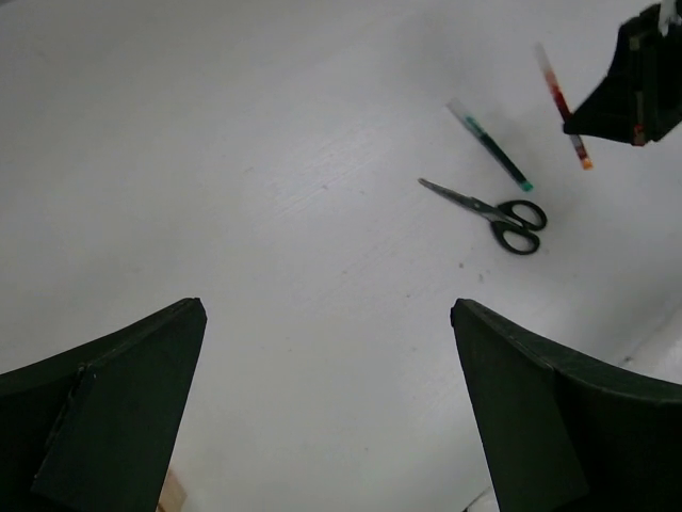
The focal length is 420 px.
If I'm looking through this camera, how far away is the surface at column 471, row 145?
about 19.0 in

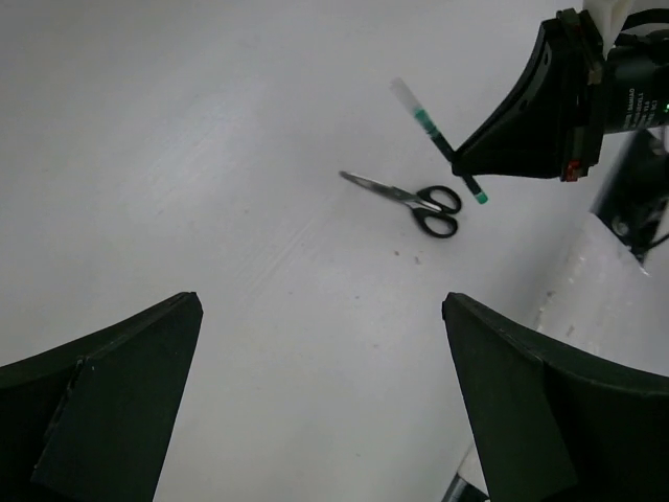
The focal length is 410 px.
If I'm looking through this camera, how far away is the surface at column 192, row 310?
about 5.7 in

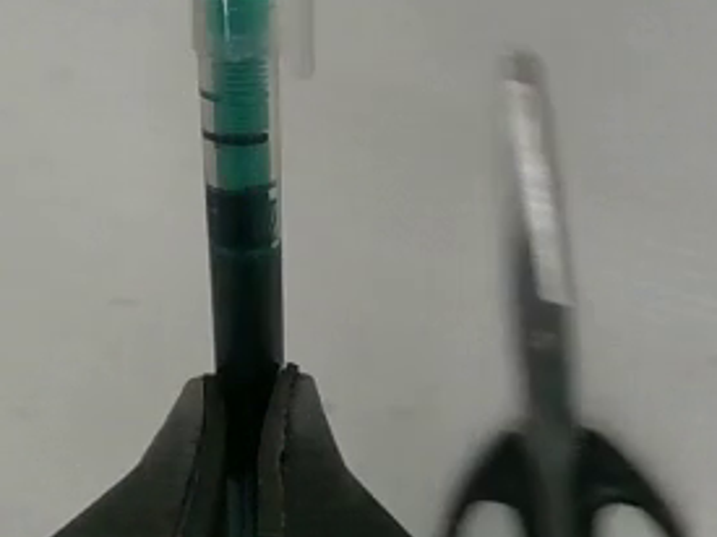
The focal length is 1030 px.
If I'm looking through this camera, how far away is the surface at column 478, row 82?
about 10.4 in

